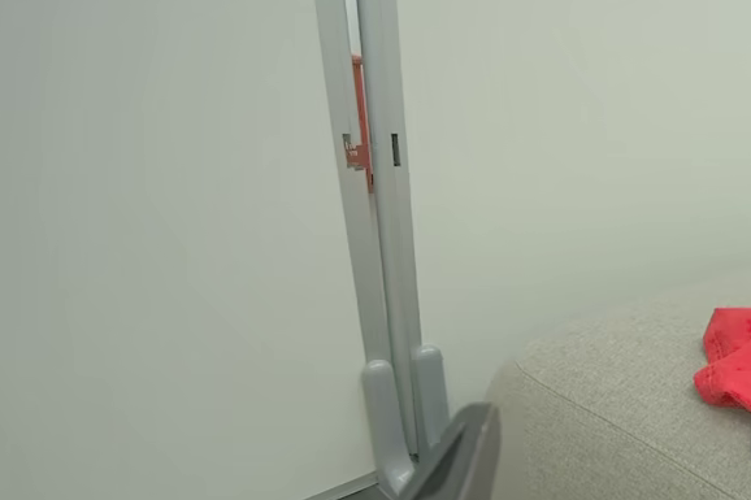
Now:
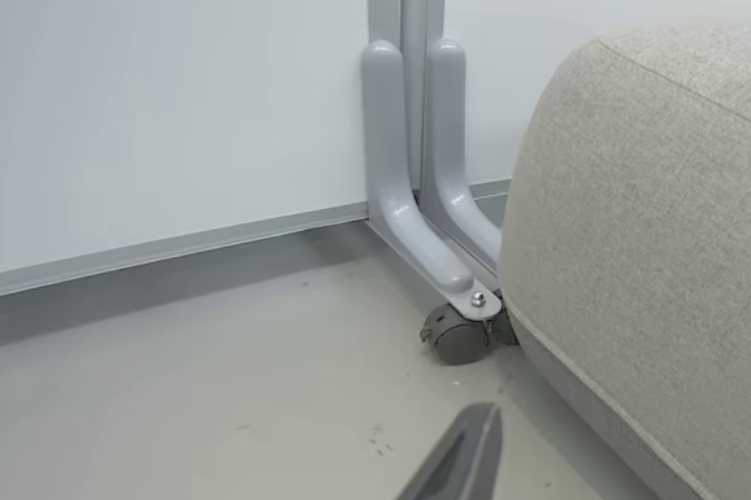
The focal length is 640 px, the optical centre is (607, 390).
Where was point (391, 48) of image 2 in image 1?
[384, 363]
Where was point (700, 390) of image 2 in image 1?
out of view
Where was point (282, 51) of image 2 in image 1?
[303, 384]
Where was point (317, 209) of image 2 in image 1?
[338, 485]
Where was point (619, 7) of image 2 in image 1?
[559, 287]
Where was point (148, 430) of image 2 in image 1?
out of view
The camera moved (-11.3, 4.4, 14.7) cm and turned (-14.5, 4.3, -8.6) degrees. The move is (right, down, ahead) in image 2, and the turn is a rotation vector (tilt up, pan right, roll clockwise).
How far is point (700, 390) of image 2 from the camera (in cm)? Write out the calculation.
In image 1: out of view, so can't triangulate
Estimated depth ≈ 39.7 cm
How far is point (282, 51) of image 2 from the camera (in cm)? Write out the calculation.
In image 1: (303, 384)
Lens distortion: too large to triangulate
Estimated depth ≈ 53.2 cm
